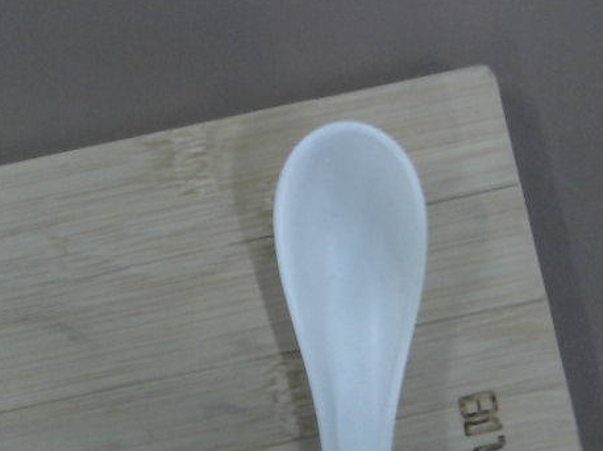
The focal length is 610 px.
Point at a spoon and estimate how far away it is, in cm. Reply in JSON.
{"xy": [348, 200], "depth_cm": 15.4}
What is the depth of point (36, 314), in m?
0.160
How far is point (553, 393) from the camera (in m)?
0.158
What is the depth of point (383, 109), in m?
0.163
